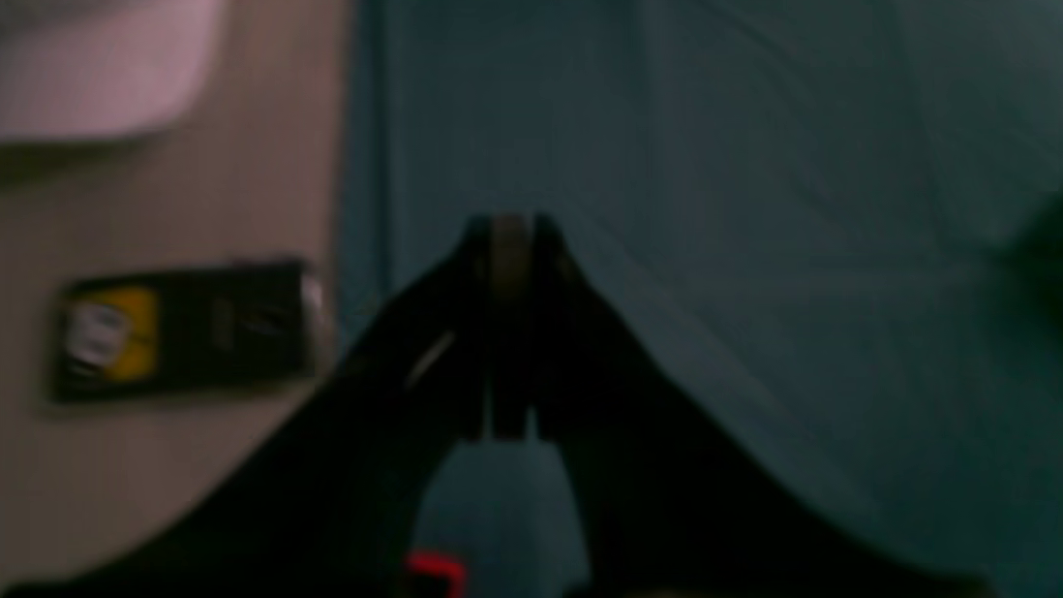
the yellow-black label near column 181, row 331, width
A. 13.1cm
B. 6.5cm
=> B.
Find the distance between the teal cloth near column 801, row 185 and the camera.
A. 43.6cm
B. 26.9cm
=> B.
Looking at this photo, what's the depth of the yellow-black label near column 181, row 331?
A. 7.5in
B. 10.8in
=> B.
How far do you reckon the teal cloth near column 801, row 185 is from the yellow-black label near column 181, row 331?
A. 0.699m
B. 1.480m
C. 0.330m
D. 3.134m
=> C.
